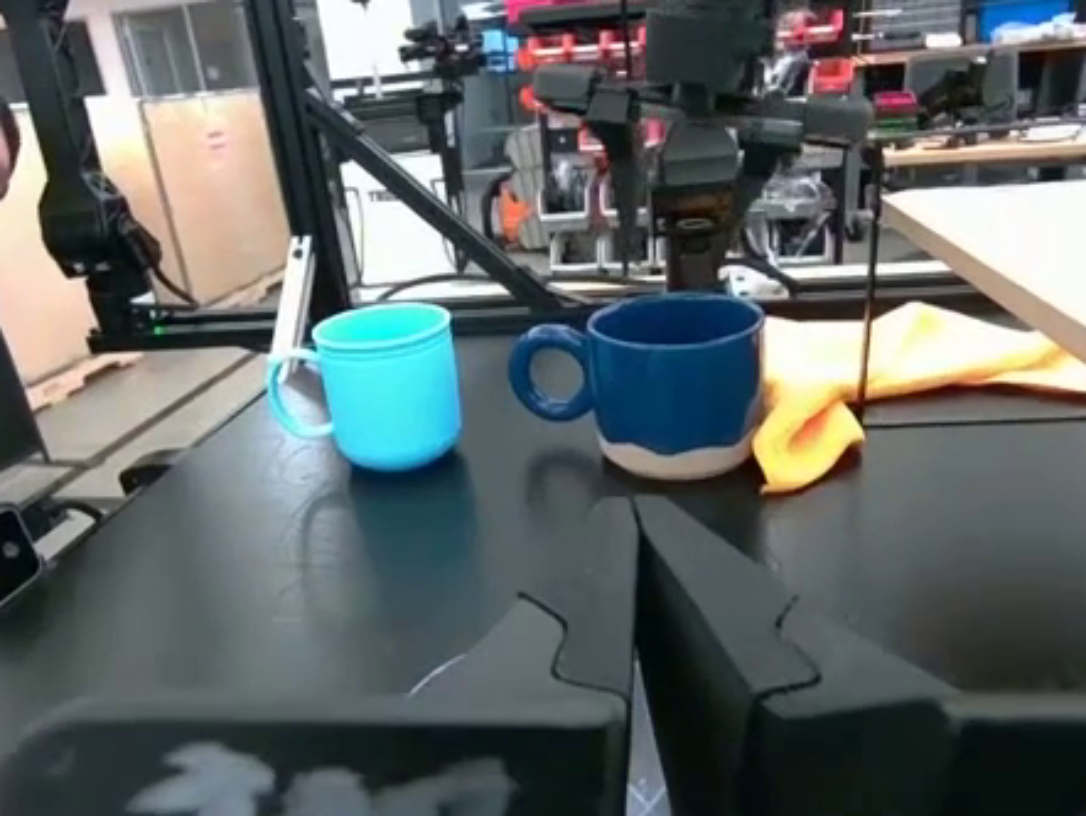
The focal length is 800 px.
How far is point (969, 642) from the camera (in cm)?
32.5
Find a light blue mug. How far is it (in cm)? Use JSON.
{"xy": [382, 355], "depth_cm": 47.5}
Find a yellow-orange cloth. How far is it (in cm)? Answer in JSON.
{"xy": [937, 350], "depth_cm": 57.1}
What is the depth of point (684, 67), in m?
0.405
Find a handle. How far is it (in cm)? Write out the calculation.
Pixel: (544, 337)
Edge pixels: (543, 325), (556, 422)
Apparent size = sqrt((556 - 543)^2 + (422 - 325)^2) = 98 px
True size ≈ 6.4 cm
Depth = focal length * true size / apparent size = 800 * 6.4 / 98 = 52.2 cm
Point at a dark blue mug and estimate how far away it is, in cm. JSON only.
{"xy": [664, 350], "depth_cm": 43.7}
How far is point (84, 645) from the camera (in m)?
0.379
